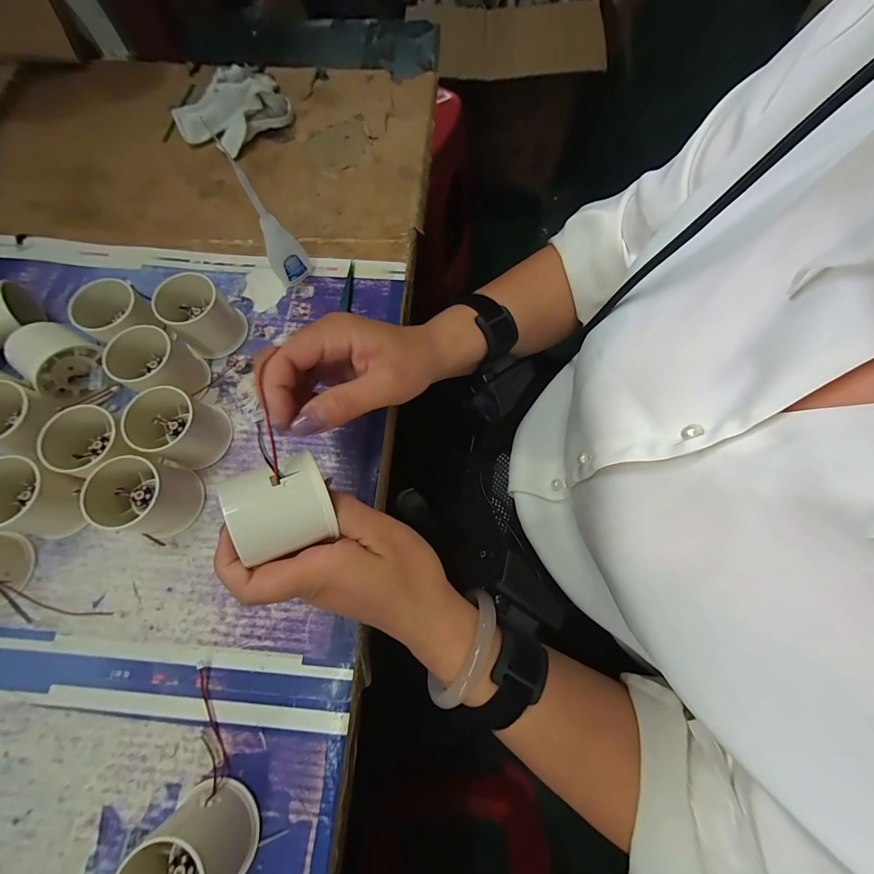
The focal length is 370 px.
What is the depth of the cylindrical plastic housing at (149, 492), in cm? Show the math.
Edge pixels: (82, 486), (204, 506)
True size ≈ 9.2 cm
Apparent size = √((204 − 82)² + (506 − 486)²) = 124 px
Depth = focal length × true size / apparent size = 370 × 9.2 / 124 = 27.5 cm
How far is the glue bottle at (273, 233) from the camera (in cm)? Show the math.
Edge pixels: (210, 130), (300, 280)
True size ≈ 14.7 cm
Apparent size = √((300 − 210)² + (280 − 130)²) = 175 px
Depth = focal length × true size / apparent size = 370 × 14.7 / 175 = 31.1 cm
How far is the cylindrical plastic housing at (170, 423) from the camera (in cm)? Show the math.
Edge pixels: (127, 406), (226, 452)
True size ≈ 8.7 cm
Apparent size = √((226 − 127)² + (452 − 406)²) = 109 px
Depth = focal length × true size / apparent size = 370 × 8.7 / 109 = 29.5 cm
